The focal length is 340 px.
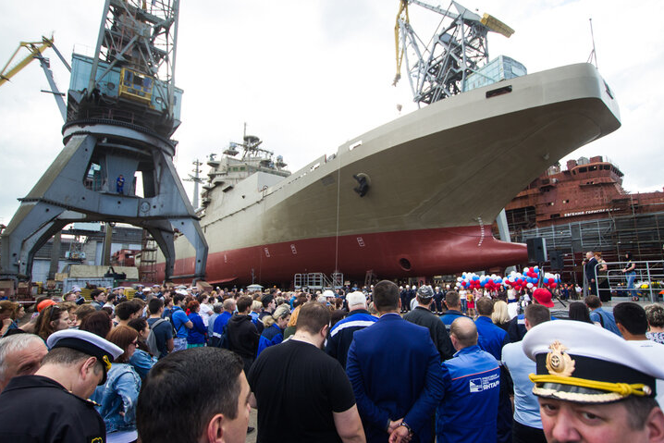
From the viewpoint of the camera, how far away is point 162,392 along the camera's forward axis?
109cm

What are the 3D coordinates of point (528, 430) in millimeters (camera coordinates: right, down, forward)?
(1595, 1696, 2656)

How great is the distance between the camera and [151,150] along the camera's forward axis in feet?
59.6

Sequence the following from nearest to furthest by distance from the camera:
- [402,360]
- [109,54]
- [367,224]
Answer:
1. [402,360]
2. [367,224]
3. [109,54]

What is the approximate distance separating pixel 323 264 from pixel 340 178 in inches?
173

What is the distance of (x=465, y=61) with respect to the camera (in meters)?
22.2

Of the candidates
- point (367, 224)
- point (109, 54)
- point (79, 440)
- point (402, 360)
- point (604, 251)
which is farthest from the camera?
point (604, 251)

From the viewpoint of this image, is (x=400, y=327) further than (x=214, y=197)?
No

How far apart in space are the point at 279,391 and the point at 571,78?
11.9 metres

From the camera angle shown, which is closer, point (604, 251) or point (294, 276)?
point (294, 276)

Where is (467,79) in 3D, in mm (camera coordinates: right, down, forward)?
(9044, -9439, 22563)

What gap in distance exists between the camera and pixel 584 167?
27.4 m

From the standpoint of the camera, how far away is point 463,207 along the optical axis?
43.4 feet

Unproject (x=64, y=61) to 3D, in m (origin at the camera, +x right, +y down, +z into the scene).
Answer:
(-13.16, -7.85, 17.31)

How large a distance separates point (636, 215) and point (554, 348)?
30.4 m

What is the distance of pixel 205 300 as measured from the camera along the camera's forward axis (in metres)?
8.71

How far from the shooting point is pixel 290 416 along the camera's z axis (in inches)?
78.6

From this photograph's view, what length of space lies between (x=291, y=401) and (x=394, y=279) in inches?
602

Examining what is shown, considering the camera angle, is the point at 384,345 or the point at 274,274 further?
the point at 274,274

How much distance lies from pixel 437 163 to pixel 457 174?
84cm

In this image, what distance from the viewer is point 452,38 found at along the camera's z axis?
76.6 feet

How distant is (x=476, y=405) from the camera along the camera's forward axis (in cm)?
246

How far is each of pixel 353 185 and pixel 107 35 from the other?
14.4m
